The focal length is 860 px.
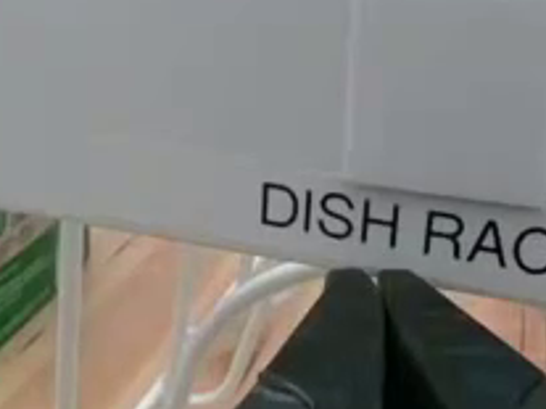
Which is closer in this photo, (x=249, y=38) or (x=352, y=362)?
(x=352, y=362)

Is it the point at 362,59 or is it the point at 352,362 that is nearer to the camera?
the point at 352,362

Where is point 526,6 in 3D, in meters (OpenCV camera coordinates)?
(0.032, -0.025, 0.105)

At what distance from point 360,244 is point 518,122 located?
0.027 metres

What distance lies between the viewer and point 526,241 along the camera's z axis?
0.112 m

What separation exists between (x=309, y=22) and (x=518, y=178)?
0.112 feet

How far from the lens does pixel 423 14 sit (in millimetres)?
108

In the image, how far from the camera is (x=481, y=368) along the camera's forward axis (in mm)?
77

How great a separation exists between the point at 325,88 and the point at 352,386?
5.1cm

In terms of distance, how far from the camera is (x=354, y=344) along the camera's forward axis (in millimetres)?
83

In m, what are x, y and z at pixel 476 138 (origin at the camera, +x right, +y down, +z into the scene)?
(0.027, -0.009, 0.110)

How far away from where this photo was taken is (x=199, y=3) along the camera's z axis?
116 millimetres

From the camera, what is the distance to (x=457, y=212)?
11.3cm

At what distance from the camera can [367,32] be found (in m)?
0.111

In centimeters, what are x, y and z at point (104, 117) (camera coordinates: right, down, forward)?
(-2.4, -1.3, 12.3)

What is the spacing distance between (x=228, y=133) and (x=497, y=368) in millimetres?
55

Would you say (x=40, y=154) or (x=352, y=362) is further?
(x=40, y=154)

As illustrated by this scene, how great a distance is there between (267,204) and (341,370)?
46mm

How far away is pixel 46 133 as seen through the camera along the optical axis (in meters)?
0.126

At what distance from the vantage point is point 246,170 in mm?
119

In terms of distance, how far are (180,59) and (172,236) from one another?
25 mm
